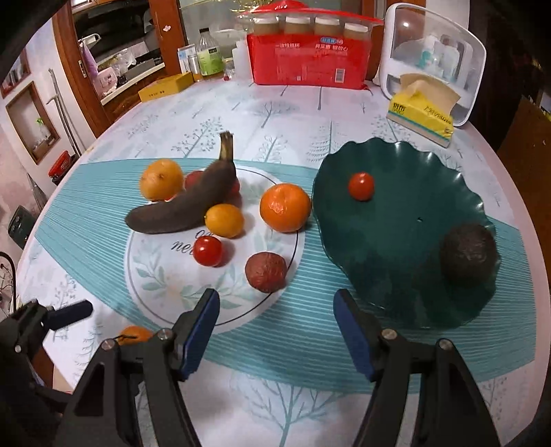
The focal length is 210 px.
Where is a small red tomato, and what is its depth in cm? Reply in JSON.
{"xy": [207, 247], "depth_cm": 17.0}
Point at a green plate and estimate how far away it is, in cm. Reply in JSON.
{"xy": [383, 241], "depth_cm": 18.2}
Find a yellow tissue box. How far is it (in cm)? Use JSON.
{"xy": [173, 84], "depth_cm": 45.9}
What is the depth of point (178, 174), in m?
0.211
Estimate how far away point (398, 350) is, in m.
0.062
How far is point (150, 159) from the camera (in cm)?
28.9
